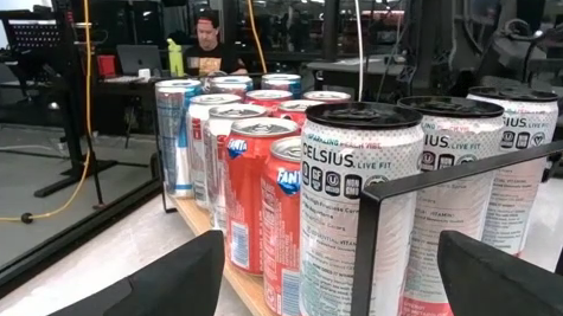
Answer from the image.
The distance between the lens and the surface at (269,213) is 9.7 in.
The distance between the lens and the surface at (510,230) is 9.9 in.
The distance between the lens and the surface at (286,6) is 136.1 in.
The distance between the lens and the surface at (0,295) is 14.0 in.
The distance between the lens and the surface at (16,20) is 80.0 in.
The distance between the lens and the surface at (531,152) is 7.6 in.
